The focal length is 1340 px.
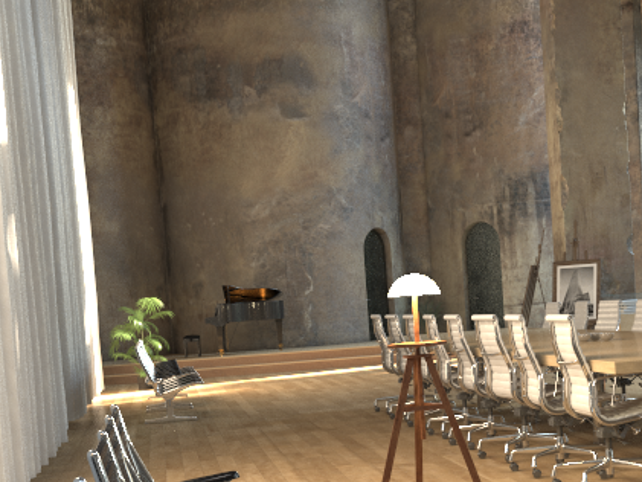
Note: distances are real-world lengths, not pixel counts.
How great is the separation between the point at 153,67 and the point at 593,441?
19.7 metres

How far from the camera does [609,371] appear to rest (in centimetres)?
710

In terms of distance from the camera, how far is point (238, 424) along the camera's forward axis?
44.7 feet

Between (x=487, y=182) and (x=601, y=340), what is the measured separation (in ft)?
59.1

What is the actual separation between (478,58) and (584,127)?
7363 millimetres

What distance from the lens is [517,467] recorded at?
28.1 ft

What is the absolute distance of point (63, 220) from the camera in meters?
15.1

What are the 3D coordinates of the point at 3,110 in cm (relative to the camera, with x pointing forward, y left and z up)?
(957, 218, 88)

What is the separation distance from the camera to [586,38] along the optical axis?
68.1 ft

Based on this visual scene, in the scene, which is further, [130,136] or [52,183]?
[130,136]

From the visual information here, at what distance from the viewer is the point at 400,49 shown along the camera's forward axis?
29.0 m

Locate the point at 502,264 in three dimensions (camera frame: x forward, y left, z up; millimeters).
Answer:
(27448, -3719, -489)

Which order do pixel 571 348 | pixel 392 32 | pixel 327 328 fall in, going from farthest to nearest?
pixel 392 32, pixel 327 328, pixel 571 348

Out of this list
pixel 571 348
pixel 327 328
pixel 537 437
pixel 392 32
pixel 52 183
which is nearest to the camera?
pixel 571 348

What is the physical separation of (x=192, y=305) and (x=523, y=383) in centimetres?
1897

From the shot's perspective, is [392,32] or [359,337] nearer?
[359,337]

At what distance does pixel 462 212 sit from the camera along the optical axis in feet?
91.7

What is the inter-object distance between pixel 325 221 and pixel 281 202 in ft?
3.13

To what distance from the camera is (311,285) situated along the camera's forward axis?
26562mm

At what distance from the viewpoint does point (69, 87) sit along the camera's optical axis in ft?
62.4

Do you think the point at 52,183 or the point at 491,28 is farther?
the point at 491,28

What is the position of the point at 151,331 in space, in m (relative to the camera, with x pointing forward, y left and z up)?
(27.18, 3.40, -1.84)

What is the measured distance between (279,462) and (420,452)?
365cm
